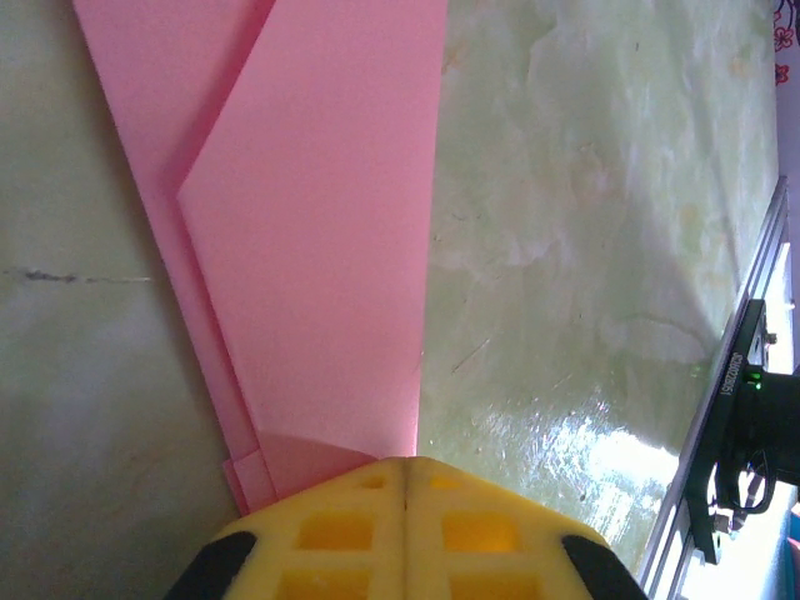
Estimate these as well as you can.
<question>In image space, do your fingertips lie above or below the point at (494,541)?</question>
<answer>above</answer>
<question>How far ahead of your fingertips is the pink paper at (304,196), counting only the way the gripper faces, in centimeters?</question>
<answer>0.8 centimeters</answer>
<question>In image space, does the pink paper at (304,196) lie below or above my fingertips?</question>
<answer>above</answer>
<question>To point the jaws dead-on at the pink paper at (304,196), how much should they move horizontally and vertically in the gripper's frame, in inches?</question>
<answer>0.7 inches left, 1.9 inches up</answer>
